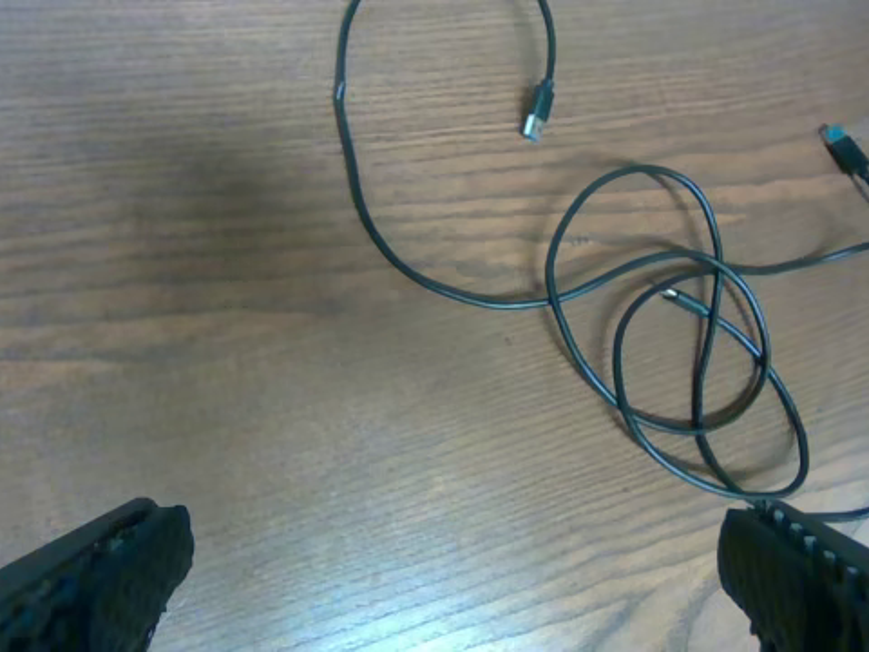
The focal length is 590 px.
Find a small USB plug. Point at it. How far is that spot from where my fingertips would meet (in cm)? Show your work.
Where the fingertips would meet: at (454, 535), depth ≈ 9.5 cm
Small USB plug: at (848, 154), depth ≈ 42.3 cm
Ahead = object depth - fingertip depth = 42.3 - 9.5 = 32.8 cm
Right of the fingertips ≈ 28.2 cm
Down from the fingertips ≈ -15.9 cm
Total distance = √(ahead² + right² + down²) = √(32.8² + 28.2² + (-15.9)²) = 46.1 cm
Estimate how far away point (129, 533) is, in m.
0.08
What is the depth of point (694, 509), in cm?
31.9
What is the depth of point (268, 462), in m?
0.27
